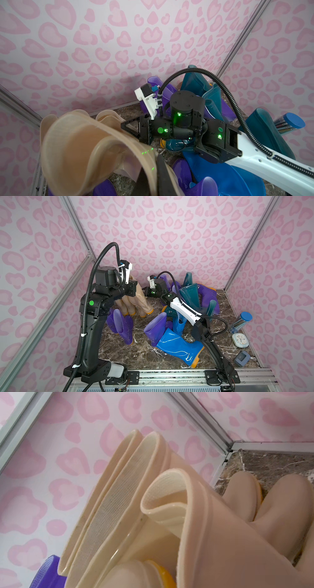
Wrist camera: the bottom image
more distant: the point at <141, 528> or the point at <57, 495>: the point at <57, 495>
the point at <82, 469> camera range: 46.4 cm
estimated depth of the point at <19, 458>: 41.8 cm
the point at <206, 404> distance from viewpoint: 49.9 cm
